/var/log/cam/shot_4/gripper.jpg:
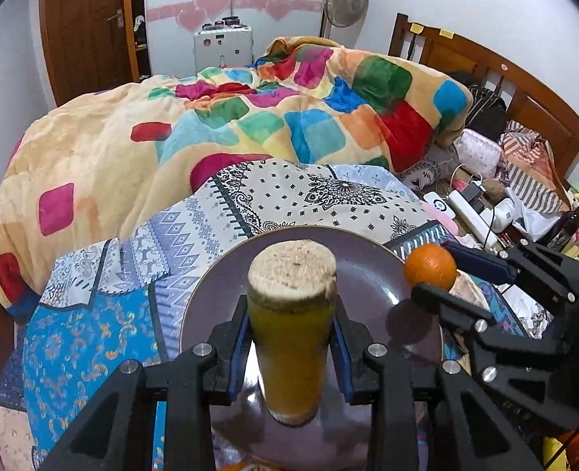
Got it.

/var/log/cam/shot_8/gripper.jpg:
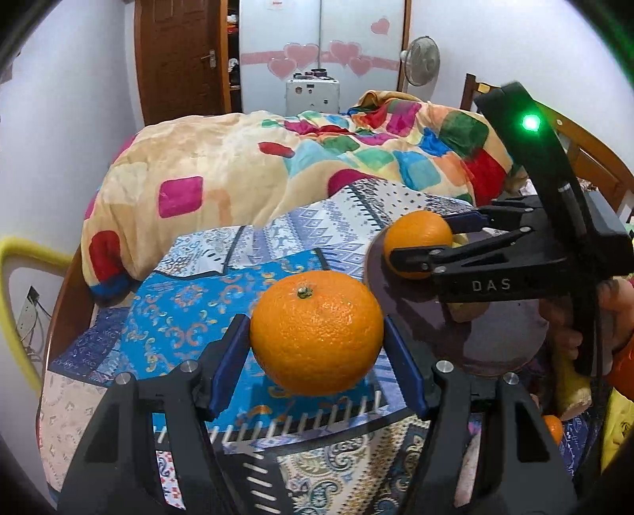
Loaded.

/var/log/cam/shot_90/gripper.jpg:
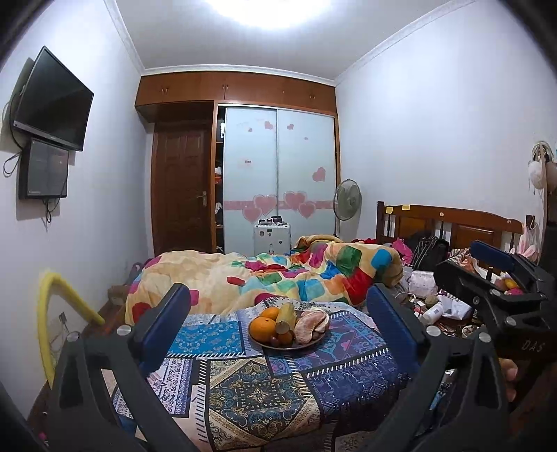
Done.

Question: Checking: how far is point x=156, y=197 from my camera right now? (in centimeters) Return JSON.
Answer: {"answer_cm": 259.1}

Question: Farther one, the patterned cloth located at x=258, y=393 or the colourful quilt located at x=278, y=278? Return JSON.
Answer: {"answer": "colourful quilt"}

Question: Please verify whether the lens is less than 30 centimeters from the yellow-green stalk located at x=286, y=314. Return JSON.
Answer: {"answer": false}

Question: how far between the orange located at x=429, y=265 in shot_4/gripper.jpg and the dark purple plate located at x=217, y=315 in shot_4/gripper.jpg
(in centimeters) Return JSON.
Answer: {"answer_cm": 15.0}

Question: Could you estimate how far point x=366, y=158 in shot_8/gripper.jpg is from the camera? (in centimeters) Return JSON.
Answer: {"answer_cm": 50.9}

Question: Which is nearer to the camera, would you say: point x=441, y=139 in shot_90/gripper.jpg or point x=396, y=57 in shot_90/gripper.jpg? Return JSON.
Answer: {"answer": "point x=441, y=139 in shot_90/gripper.jpg"}

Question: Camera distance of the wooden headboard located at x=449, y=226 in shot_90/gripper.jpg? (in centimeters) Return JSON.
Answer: {"answer_cm": 116.2}

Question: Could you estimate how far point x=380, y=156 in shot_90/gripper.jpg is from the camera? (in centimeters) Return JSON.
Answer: {"answer_cm": 185.4}

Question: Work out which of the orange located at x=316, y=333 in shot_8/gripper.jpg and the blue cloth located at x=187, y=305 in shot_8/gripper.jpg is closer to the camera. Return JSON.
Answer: {"answer": "orange"}

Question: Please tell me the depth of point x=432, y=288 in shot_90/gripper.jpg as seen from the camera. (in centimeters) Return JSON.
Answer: {"answer_cm": 89.1}

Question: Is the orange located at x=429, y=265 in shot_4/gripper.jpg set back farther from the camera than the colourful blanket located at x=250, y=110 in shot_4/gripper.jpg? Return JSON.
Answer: {"answer": false}

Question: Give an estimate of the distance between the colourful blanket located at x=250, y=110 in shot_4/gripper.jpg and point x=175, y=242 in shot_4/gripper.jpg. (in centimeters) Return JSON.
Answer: {"answer_cm": 33.5}

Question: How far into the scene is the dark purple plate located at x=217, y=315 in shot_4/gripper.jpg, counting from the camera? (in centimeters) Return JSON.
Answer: {"answer_cm": 17.7}

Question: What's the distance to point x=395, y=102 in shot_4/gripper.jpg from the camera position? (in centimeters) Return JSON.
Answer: {"answer_cm": 50.5}

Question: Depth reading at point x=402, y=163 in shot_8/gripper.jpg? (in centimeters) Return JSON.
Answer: {"answer_cm": 50.8}

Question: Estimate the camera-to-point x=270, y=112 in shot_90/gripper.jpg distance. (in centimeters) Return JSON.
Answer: {"answer_cm": 231.4}

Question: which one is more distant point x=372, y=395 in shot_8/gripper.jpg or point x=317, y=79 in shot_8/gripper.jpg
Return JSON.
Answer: {"answer": "point x=317, y=79 in shot_8/gripper.jpg"}

